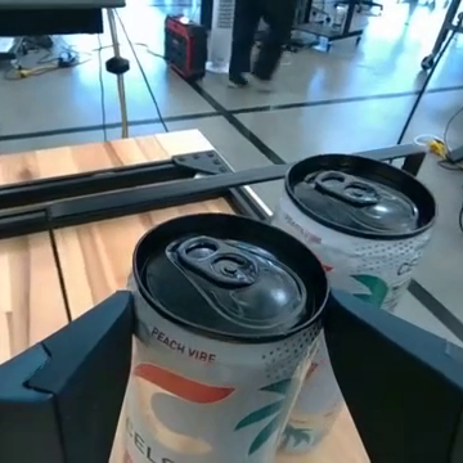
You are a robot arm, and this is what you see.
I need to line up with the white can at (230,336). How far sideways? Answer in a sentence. I need to move sideways to line up with the white can at (230,336), and the move is 2 mm left.
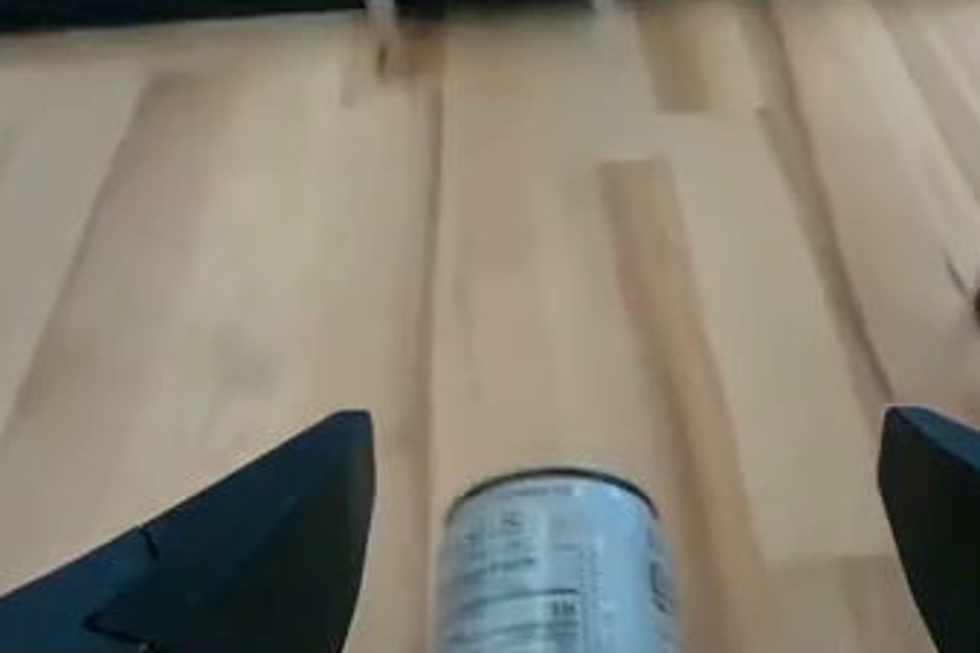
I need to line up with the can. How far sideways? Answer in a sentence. I need to move sideways to line up with the can, and the move is 10 mm left.
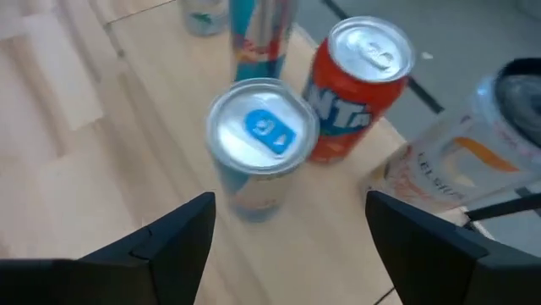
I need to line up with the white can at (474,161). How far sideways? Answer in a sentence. I need to move sideways to line up with the white can at (474,161), and the move is 94 mm right.
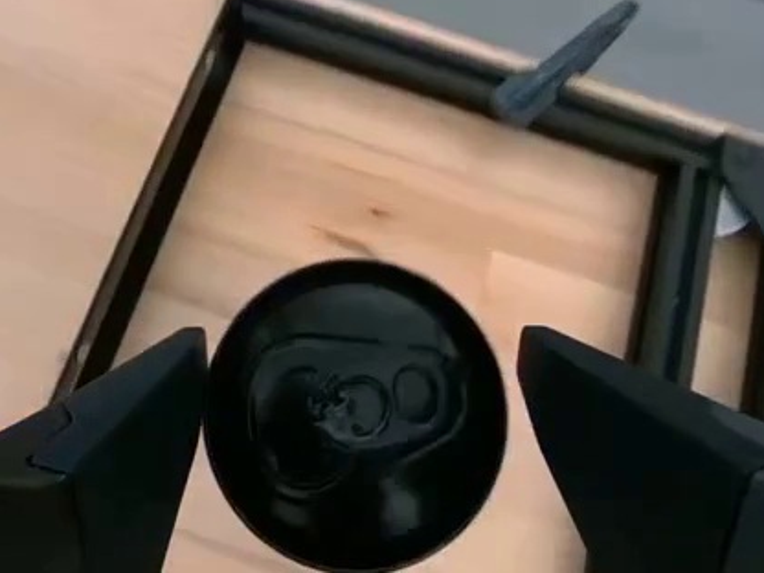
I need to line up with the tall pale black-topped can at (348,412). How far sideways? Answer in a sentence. I need to move sideways to line up with the tall pale black-topped can at (348,412), and the move is 5 mm left.
